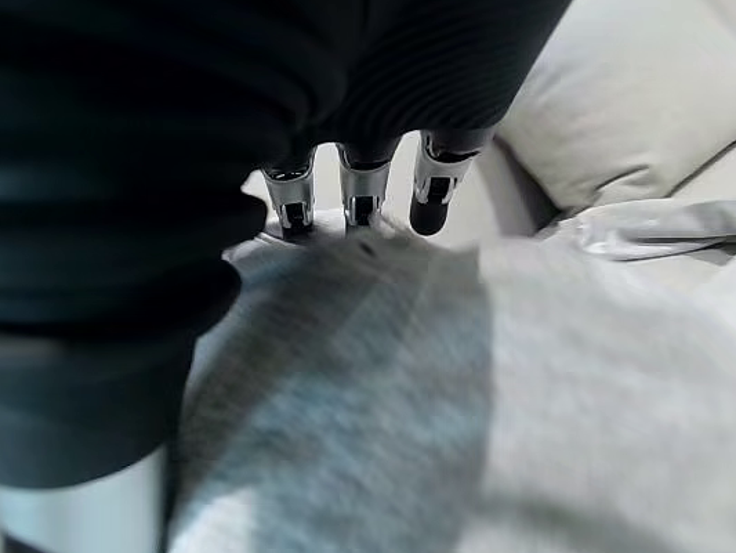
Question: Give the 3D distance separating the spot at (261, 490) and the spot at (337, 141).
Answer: About 3.1 in.

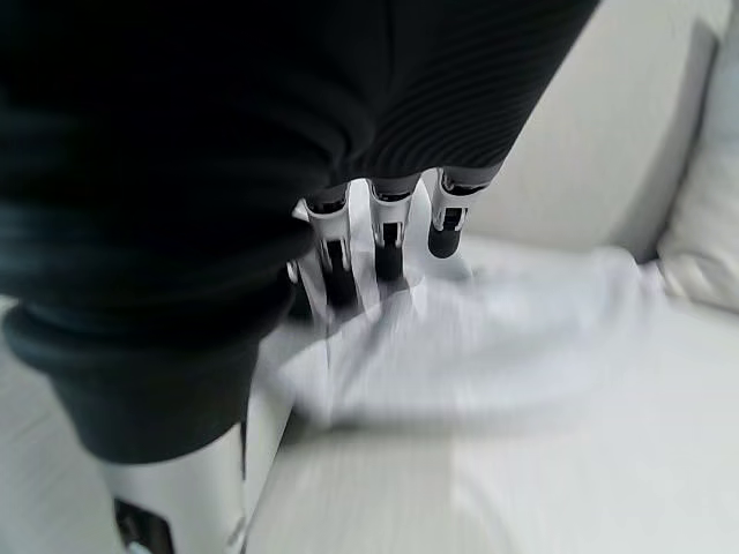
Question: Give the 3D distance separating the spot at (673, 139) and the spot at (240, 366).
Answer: About 25.6 in.

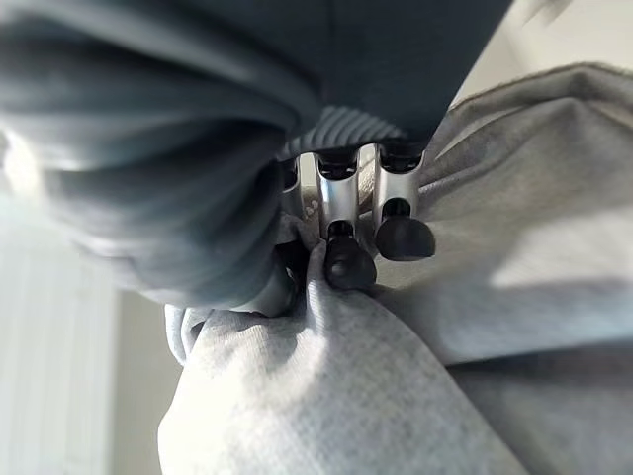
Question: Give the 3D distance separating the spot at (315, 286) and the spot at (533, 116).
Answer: About 5.1 in.

